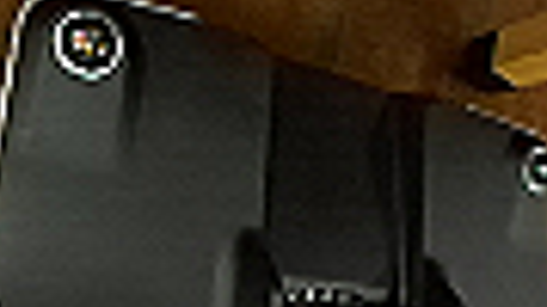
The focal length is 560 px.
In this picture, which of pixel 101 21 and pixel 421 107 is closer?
pixel 101 21

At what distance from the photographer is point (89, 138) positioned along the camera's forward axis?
0.458m

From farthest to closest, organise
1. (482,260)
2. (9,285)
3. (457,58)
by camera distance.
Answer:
(457,58) > (482,260) > (9,285)

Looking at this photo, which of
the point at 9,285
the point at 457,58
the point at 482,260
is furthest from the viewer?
the point at 457,58

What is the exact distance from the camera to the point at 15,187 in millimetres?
426

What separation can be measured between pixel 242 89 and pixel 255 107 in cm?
2.0

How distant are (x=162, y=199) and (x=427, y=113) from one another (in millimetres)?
322

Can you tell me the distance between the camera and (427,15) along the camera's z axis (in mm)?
1038

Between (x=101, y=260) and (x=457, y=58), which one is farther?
(x=457, y=58)

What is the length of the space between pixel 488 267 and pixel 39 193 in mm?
480

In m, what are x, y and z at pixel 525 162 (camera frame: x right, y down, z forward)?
(0.303, 0.012, 0.682)

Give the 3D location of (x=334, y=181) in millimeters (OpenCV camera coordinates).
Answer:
(65, 30, 594)

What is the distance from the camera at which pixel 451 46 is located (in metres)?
1.058

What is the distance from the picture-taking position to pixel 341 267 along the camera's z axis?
568 millimetres

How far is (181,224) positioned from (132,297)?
74 mm

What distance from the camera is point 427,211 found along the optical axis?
60.2 centimetres

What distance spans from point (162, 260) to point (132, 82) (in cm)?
15.5

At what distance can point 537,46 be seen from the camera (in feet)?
3.088

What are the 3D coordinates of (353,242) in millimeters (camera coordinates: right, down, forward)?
(84, 95, 585)

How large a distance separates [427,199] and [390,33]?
46.8 centimetres

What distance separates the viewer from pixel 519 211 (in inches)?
26.43

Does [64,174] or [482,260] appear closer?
[64,174]

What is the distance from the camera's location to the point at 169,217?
1.542ft
